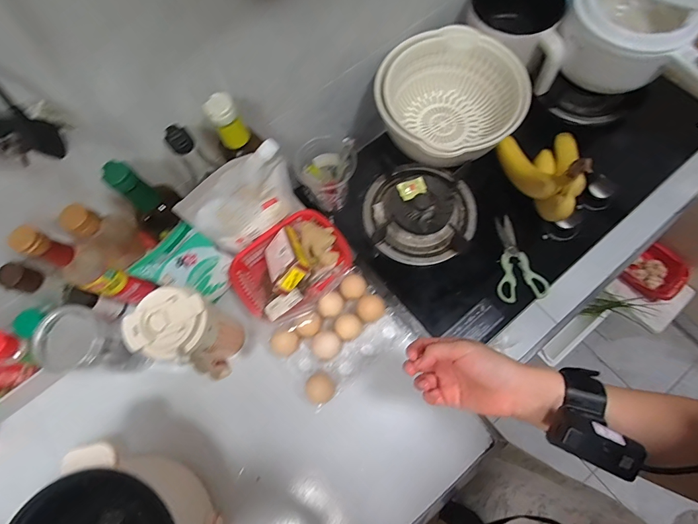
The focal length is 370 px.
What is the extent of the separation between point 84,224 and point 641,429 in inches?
23.76

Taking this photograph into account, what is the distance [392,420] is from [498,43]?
0.655 metres

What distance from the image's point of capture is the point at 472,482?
591 millimetres

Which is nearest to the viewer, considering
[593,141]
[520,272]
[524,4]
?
[520,272]

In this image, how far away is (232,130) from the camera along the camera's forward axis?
0.477 meters

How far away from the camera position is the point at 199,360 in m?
0.449

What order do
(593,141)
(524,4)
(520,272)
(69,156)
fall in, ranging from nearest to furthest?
(69,156) → (520,272) → (524,4) → (593,141)

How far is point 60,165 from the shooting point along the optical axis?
41.7cm

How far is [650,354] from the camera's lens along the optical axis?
4.068ft

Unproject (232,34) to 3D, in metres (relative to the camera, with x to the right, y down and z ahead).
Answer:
(-0.146, -0.287, 0.463)

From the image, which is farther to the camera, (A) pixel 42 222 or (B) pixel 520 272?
(B) pixel 520 272

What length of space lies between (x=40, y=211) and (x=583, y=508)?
72.0cm

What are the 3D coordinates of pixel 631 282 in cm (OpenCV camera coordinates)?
(85.8, 6.1, 111.4)

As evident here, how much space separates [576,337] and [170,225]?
1204 millimetres

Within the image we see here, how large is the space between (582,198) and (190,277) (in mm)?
681

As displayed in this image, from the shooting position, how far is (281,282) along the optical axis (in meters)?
0.528

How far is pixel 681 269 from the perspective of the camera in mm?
1101

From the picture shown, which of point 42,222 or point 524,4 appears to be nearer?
point 42,222

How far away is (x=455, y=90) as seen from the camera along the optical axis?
2.324 feet

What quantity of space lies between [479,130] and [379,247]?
0.298m

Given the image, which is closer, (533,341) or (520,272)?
(520,272)

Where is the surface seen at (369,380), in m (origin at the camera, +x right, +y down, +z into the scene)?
(0.032, 0.188, 0.583)

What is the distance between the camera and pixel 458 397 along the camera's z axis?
0.398 metres
